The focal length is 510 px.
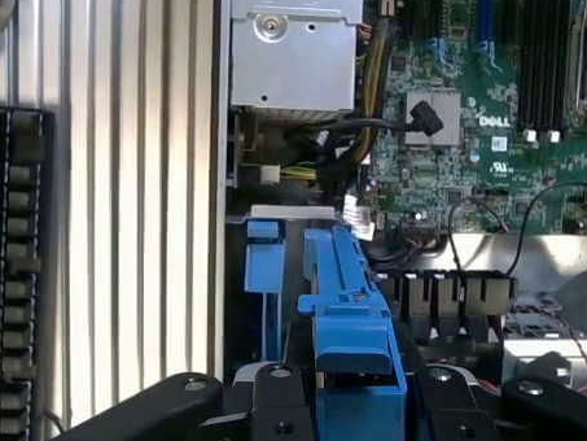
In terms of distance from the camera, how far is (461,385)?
0.348ft

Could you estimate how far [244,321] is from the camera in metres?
0.32

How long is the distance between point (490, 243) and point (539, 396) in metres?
0.36

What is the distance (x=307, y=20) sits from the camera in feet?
0.83

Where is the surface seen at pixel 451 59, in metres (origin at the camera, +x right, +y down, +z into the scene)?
(0.129, -0.132, 0.407)

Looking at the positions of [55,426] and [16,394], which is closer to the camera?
[16,394]

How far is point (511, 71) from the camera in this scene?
411mm

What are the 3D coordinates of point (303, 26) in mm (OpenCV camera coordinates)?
(5, -99, 255)

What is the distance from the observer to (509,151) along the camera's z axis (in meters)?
0.42

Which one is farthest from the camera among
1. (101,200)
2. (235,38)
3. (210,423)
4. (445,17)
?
(101,200)

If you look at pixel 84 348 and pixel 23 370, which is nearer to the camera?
pixel 23 370

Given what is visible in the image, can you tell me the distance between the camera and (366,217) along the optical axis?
0.35 meters

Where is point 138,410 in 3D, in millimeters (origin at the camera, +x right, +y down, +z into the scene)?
(-28, 35, 95)

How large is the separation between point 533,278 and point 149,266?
336 mm

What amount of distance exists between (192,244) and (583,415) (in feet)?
1.23

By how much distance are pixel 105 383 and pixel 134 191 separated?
17.0cm

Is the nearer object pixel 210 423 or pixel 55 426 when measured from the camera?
pixel 210 423

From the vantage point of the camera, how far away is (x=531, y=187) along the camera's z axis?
42.4cm

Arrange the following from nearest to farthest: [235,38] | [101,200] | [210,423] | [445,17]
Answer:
[210,423], [235,38], [445,17], [101,200]

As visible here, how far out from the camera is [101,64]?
16.30 inches

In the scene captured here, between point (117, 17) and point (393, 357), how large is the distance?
1.276 ft

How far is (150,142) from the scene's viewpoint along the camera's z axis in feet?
1.40
